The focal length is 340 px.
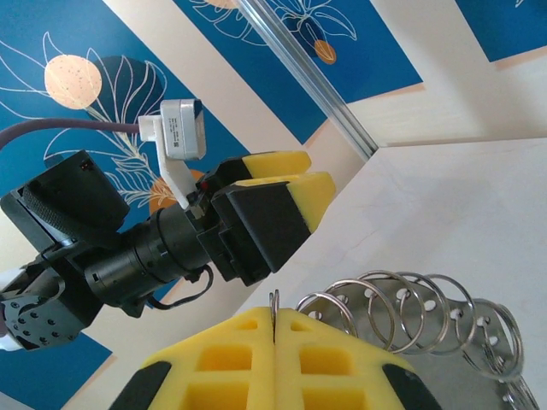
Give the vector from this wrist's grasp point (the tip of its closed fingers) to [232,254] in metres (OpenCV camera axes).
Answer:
(-0.026, -0.002, 0.122)

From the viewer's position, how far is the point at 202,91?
2.413ft

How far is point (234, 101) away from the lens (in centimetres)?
76.1

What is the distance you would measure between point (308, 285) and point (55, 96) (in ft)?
2.00

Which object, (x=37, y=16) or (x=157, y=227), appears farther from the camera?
(x=37, y=16)

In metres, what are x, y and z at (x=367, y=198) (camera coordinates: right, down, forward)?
(0.200, -0.013, 0.699)

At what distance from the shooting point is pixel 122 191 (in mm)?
704

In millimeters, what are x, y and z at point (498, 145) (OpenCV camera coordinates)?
(361, -94, 529)

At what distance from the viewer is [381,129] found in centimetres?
78.9

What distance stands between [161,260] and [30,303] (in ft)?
0.35

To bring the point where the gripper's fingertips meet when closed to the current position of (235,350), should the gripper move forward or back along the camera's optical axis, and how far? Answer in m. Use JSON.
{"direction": "back", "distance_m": 0.023}

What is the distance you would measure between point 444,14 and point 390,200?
310mm

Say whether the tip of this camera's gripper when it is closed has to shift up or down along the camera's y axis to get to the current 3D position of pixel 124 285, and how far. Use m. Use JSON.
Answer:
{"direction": "down", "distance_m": 0.029}

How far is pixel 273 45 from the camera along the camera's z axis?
0.77 metres

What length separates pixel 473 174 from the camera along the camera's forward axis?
1.716 ft

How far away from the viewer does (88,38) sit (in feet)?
2.15

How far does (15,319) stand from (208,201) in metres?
0.18

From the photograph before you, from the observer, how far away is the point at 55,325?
26.5 cm

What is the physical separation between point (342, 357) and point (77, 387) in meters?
0.86

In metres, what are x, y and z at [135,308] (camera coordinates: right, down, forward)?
(-0.116, 0.088, 0.284)

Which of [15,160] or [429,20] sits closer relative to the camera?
[429,20]

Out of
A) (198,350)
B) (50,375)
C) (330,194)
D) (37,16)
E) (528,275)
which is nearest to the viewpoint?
(198,350)

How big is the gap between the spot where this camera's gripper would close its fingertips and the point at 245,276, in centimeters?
12.8

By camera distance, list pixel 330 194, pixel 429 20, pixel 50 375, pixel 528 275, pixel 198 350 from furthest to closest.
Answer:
1. pixel 50 375
2. pixel 429 20
3. pixel 528 275
4. pixel 330 194
5. pixel 198 350

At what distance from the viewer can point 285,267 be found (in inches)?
28.89

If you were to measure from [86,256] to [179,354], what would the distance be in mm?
233

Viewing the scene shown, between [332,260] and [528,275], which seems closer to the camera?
[528,275]
